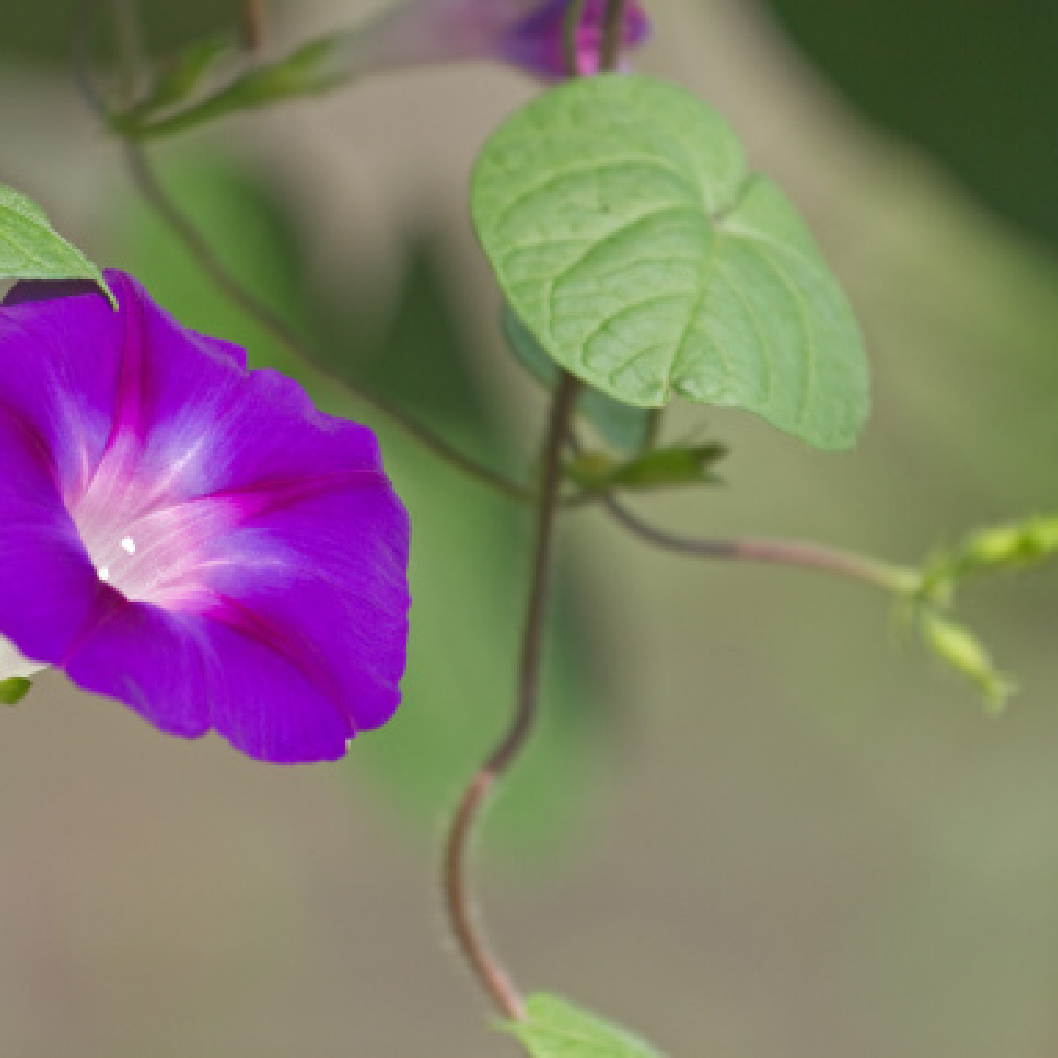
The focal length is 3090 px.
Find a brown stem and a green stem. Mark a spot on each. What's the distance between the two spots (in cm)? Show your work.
Brown stem: at (517, 722), depth ≈ 37.2 cm
Green stem: at (774, 553), depth ≈ 40.0 cm
Gap across the image ≈ 4.1 cm
Depth gap = 40.0 − 37.2 = 2.8 cm
Distance = √(gap across the image² + depth gap²) = √(4.1² + 2.8²) = 5.0 cm
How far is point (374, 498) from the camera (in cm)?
30.3
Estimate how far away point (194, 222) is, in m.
0.560
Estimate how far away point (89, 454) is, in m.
0.303
